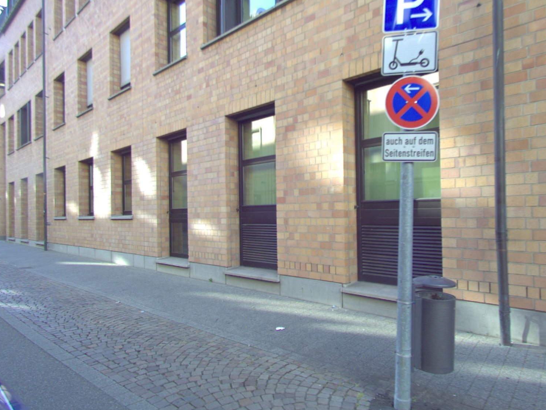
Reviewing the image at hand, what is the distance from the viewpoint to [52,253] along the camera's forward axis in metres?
16.1

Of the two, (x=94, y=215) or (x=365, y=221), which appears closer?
(x=365, y=221)

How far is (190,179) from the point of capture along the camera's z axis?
874 centimetres

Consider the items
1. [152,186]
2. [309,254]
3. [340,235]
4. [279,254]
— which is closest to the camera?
[340,235]

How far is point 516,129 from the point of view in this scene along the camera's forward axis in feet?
13.3

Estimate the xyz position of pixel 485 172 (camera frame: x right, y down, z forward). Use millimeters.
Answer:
(2568, -378, 4318)

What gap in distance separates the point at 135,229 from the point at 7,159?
17626 millimetres

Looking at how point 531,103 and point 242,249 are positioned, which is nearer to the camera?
point 531,103

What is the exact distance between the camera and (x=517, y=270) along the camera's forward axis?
399 centimetres

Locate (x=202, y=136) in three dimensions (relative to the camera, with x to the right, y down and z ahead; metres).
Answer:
(-1.58, -1.50, 8.36)

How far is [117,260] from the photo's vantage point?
38.3ft

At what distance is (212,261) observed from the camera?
8.14m

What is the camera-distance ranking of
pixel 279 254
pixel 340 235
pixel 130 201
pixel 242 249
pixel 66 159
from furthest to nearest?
pixel 66 159, pixel 130 201, pixel 242 249, pixel 279 254, pixel 340 235

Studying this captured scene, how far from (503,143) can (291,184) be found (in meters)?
3.38

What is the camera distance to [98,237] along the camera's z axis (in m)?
12.8

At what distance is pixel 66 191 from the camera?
49.7 ft

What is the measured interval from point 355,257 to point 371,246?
311 mm

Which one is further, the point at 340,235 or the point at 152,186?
the point at 152,186

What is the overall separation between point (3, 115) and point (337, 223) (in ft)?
84.7

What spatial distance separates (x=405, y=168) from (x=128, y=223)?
8490 millimetres

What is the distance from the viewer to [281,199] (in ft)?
24.7

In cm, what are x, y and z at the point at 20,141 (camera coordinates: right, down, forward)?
(-1411, -345, 2130)

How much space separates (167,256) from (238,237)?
307 centimetres
